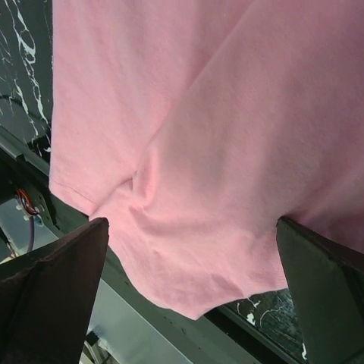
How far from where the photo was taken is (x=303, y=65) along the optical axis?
0.333 feet

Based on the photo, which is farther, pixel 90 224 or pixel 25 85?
pixel 25 85

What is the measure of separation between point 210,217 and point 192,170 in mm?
30

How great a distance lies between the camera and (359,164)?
104 mm

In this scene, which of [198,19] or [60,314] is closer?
[60,314]

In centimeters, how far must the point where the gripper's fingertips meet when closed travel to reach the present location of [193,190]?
2.7

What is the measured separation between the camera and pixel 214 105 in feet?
0.43

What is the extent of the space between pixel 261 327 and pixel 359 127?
16.8 centimetres

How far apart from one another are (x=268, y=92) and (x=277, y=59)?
1.2 cm

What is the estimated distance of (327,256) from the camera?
0.09 metres

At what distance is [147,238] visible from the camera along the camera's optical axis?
0.23 m

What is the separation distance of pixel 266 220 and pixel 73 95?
0.15 meters

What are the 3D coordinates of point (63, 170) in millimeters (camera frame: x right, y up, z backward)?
(-106, 10, -270)

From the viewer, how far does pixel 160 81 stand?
0.489ft

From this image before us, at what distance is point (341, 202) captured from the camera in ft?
0.38

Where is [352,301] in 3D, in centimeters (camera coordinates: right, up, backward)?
(4.6, -3.2, -7.7)

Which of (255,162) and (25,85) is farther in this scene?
(25,85)

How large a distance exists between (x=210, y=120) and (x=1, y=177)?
37.4 centimetres

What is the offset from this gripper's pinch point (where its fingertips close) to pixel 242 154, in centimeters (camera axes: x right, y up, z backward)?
(2.2, 3.4, 1.5)

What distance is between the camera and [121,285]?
36.7cm

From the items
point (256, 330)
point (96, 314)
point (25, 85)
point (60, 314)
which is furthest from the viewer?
point (96, 314)

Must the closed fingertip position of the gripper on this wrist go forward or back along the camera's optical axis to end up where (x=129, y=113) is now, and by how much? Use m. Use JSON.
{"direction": "forward", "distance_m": 0.028}

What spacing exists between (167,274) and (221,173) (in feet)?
0.41

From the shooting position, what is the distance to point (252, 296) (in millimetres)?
199

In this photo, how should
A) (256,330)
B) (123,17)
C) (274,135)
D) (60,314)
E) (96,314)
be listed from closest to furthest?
(60,314), (274,135), (123,17), (256,330), (96,314)

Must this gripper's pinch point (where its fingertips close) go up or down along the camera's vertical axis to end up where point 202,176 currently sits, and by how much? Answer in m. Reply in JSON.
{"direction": "up", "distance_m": 0.024}

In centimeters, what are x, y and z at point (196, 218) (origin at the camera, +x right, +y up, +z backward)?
(0.9, -2.2, -18.1)
